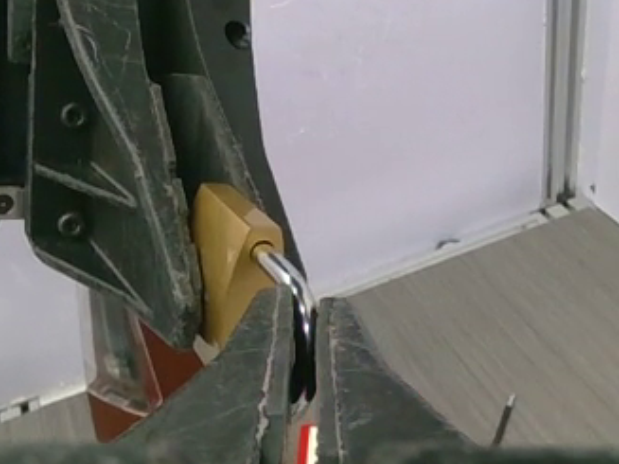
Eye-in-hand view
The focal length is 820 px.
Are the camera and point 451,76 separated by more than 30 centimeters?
Yep
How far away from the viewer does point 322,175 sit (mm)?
867 millimeters
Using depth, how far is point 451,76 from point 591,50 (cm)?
15.1 centimeters
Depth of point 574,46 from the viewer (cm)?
86.7 centimeters
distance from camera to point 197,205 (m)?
0.181 meters
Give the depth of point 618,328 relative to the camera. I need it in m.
0.766 meters
